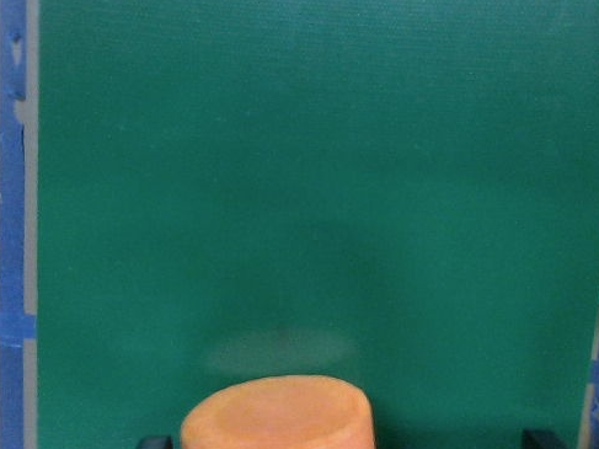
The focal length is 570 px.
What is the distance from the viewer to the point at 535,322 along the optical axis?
0.15m

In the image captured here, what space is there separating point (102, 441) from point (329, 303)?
7.3 centimetres

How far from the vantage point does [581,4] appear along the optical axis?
14.1 cm

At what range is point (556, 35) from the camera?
142 mm

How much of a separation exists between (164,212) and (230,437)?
58mm

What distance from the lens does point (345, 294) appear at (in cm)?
15.1

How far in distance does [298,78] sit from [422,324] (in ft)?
0.23

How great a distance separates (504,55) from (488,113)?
14mm

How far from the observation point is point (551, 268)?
5.85 inches

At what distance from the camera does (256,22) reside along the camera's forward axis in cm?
14.3

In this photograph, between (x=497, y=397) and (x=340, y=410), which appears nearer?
(x=340, y=410)

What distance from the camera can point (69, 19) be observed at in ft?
0.46

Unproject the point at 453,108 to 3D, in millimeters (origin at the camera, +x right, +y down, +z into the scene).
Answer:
(39, -29, 145)

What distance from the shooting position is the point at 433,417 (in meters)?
0.15

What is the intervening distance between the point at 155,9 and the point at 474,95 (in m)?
0.08

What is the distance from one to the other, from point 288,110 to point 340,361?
0.221ft

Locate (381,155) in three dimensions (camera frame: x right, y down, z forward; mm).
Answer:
(21, -18, 146)

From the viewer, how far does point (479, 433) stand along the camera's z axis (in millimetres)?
155

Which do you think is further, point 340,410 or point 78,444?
point 78,444

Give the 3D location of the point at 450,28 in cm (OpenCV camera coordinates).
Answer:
(3.7, -4.8, 14.3)
